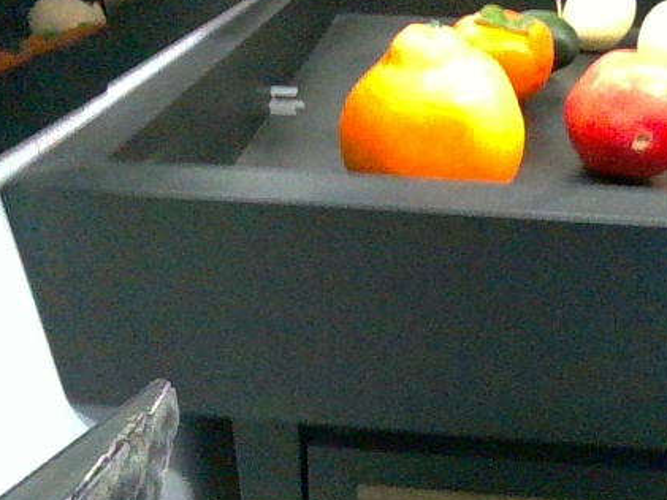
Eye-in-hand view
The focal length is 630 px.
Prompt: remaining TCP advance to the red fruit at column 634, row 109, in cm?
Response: About 25.6 cm

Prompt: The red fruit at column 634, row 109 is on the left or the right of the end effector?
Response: Right

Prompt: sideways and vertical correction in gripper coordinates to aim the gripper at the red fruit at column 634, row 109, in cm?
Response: Right: 13.2 cm, down: 2.3 cm

